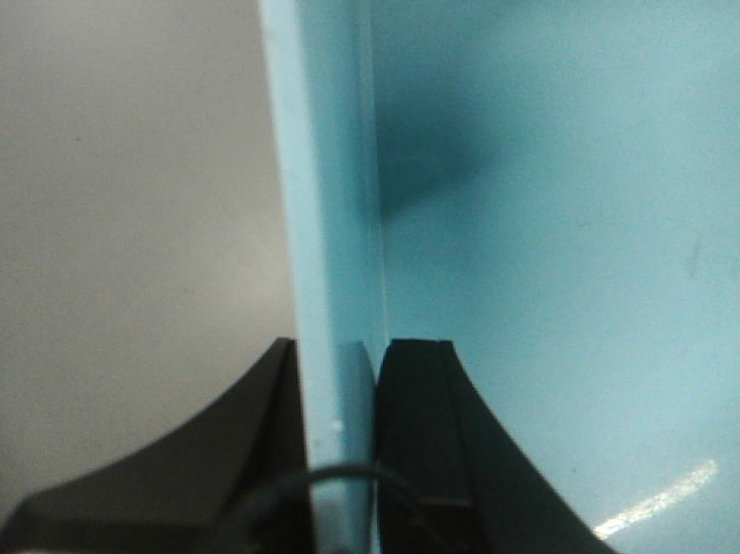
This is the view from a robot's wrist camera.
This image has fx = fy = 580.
Prompt: what is distance of the surface at (x=431, y=141) to the camera
A rough figure will do.
Response: approximately 7 inches

Prompt: From the camera, how far is the surface at (x=580, y=343)? A rough figure will do.
Response: approximately 7 inches

Prompt: Taking 2.5 inches as the threshold, is the surface at (x=324, y=69) beyond it from the camera?
Response: yes

